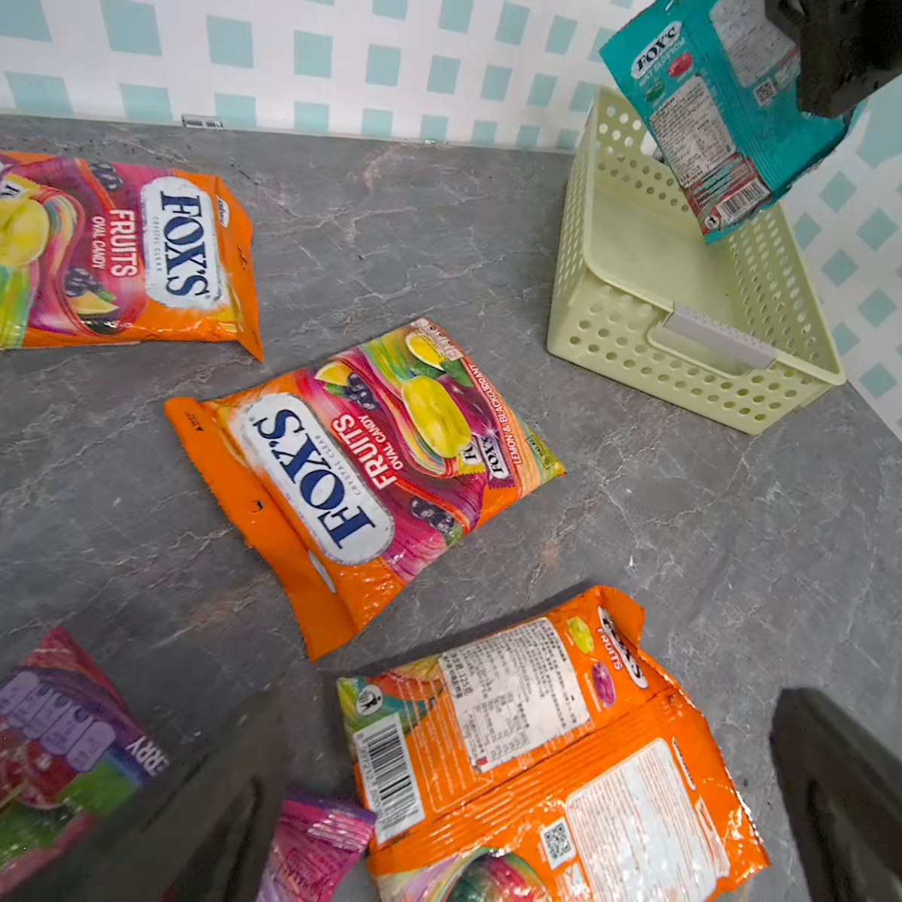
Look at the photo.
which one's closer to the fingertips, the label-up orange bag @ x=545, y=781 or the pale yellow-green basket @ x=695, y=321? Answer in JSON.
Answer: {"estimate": "label-up orange bag"}
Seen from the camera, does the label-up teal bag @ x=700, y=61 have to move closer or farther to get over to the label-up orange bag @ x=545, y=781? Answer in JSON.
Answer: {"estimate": "closer"}
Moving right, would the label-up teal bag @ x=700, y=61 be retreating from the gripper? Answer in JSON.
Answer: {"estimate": true}
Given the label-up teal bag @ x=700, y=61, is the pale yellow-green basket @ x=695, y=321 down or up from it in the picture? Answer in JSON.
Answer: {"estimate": "down"}
